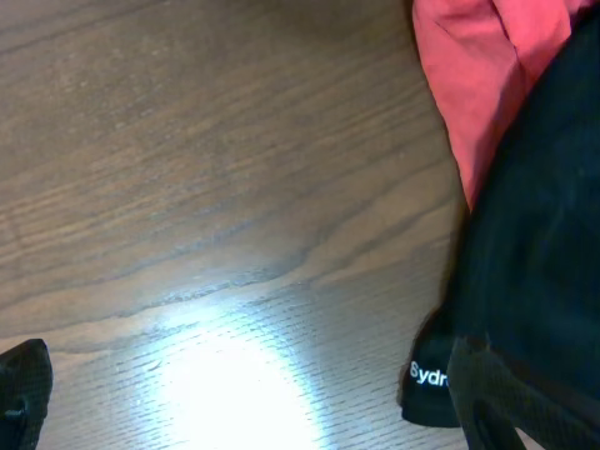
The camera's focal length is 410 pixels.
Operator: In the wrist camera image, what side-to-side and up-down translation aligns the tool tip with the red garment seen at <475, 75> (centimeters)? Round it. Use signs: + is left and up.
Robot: -13, 5
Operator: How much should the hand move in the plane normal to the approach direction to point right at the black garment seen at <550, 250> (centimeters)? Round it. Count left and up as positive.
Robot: -17, -4
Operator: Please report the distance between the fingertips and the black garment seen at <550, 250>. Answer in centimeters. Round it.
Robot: 22
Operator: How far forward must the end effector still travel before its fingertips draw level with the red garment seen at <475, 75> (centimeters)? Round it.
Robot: 17
